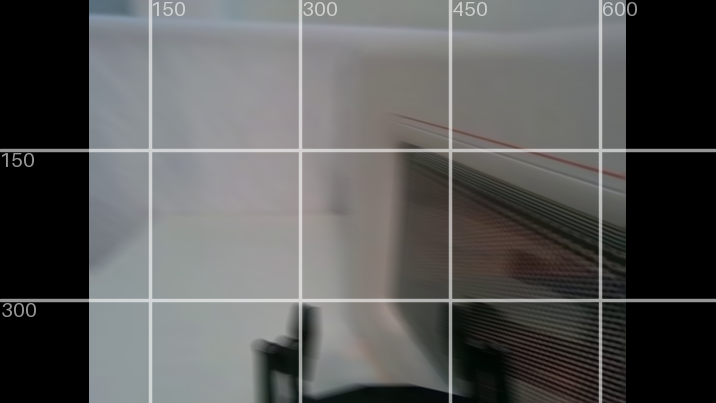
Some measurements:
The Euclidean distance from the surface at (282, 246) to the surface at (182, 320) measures 17 cm.
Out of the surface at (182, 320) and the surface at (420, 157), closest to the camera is the surface at (420, 157).
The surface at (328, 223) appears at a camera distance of 55 cm.
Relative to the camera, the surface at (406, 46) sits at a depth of 19 cm.
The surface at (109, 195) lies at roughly 54 cm from the camera.
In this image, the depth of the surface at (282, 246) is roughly 47 cm.
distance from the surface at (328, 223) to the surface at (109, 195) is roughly 36 cm
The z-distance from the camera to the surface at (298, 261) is 44 cm.
